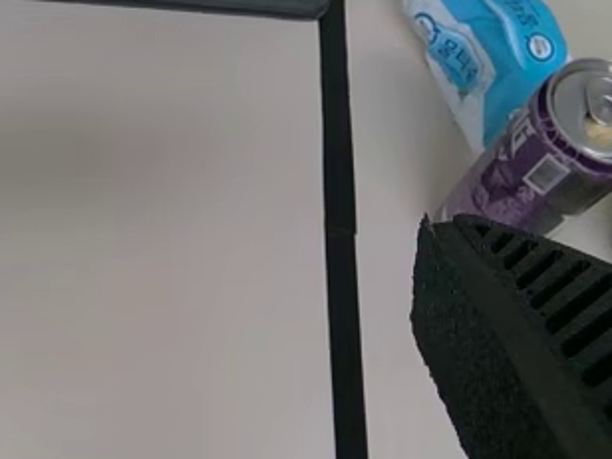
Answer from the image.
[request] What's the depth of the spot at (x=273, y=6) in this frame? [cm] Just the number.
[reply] 52
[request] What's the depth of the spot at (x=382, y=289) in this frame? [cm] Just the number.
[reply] 47
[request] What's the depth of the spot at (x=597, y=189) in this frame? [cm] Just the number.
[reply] 37
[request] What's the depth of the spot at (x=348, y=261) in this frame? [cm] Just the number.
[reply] 47
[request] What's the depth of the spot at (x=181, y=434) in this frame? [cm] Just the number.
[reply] 41
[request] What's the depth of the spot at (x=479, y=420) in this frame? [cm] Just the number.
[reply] 9
